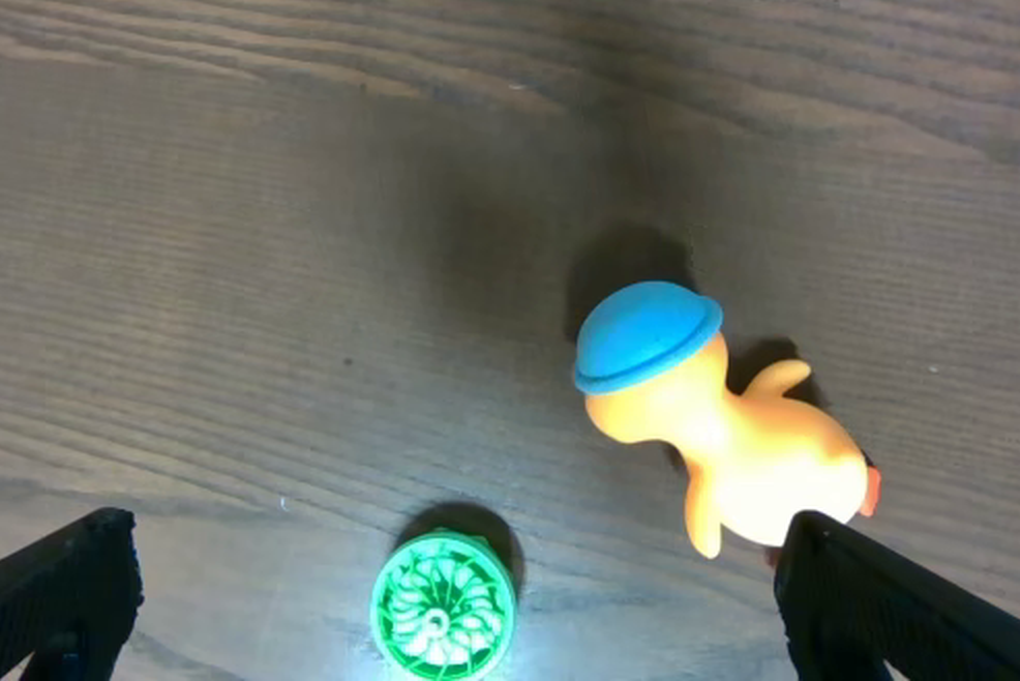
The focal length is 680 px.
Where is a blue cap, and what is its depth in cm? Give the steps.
Location: (652, 321)
Opposite edges: (575, 364), (706, 298)
Size in pixels = √((706 − 575)² + (364 − 298)²) = 147 px
Physical size ≈ 4.7 cm
Distance = focal length × physical size / size in pixels = 680 × 4.7 / 147 = 21.7 cm
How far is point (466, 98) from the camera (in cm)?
28.6
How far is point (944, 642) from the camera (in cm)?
6.4
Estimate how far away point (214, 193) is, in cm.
29.4
